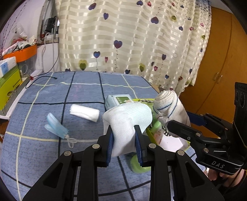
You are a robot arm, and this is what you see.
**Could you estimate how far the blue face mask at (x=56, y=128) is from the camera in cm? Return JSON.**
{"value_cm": 21.1}

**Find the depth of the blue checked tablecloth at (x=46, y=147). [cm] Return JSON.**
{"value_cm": 18.3}

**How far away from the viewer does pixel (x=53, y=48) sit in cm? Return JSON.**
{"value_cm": 46.5}

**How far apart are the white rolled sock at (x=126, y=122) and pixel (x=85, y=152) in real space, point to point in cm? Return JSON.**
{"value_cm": 5.5}

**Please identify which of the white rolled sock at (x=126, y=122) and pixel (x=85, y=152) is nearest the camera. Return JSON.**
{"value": "pixel (x=85, y=152)"}

